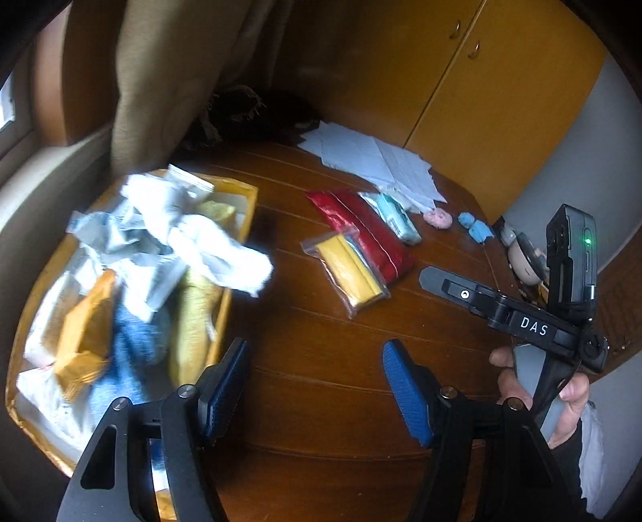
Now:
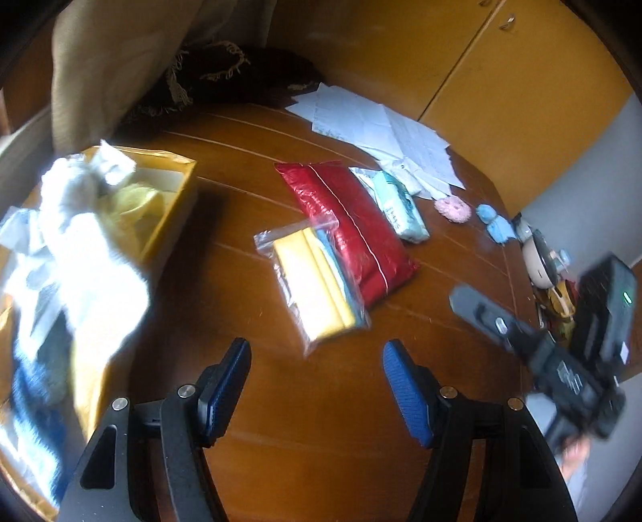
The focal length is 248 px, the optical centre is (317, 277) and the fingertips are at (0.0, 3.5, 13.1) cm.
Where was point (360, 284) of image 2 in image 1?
[380, 270]
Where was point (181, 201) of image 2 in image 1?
[252, 216]
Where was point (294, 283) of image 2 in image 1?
[337, 270]
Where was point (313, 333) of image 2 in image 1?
[355, 301]
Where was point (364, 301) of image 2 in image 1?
[385, 280]
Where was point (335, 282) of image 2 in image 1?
[365, 267]
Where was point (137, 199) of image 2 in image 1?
[220, 212]
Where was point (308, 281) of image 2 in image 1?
[346, 268]
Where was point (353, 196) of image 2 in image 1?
[365, 212]
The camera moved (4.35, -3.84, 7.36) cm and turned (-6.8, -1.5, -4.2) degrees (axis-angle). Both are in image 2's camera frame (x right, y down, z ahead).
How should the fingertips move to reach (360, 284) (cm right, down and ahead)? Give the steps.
Match in image 1: (380, 270)
Lens distortion: small
With the camera's turn undone = (380, 270) rotated by (6.8, 1.5, 4.2) degrees = (389, 245)
Parallax in y = 245 - 284 = -39 px
Pixels from centre = 245 - 277 = -32 px
Depth = (focal length * move down - pixels from centre * move ahead) / parallax = (248 * (-3.84) - (-32) * 7.36) / (-39) = (-952.32 - (-235.52)) / (-39) = -716.8 / (-39) = 18.4 cm
Right of the camera = (x - centre x) * depth / focal length = (360 - 317) * 18.4 / 248 = 3.2 cm
Down from the camera = (y - centre y) * depth / focal length = (284 - 277) * 18.4 / 248 = 0.5 cm
Offset = (right, down, depth) - fingertips = (3.2, 0.5, 18.4) - (0.0, 3.5, 13.1) = (3.2, -3.0, 5.3) cm
Between the fingers? no
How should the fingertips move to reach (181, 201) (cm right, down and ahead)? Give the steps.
Match in image 1: (252, 216)
Lens distortion: too large to triangulate
Estimated depth: about 15.3 cm
Right of the camera: about -9.7 cm
Down from the camera: about -5.4 cm
Offset = (right, down, depth) - fingertips = (-9.7, -5.4, 15.3) - (0.0, 3.5, 13.1) = (-9.7, -8.9, 2.2) cm
Between the fingers? no
